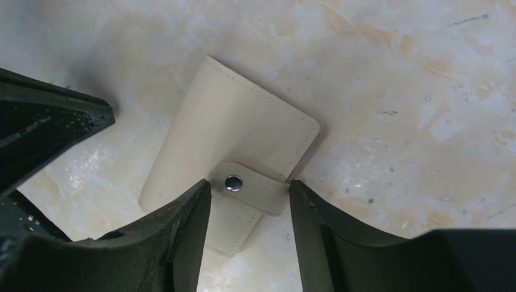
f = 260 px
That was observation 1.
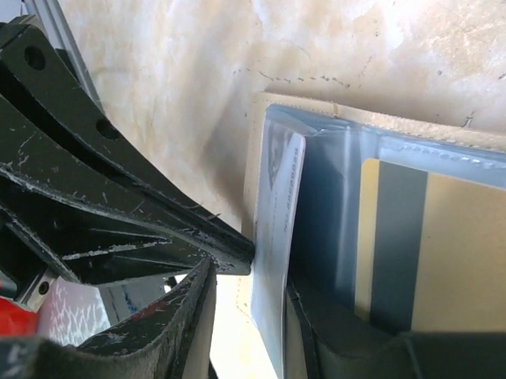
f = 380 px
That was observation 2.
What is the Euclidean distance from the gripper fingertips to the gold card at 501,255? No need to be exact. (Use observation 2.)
86mm

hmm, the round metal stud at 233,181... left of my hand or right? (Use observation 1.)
left

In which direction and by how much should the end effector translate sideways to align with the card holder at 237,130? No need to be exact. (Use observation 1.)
left by 8mm

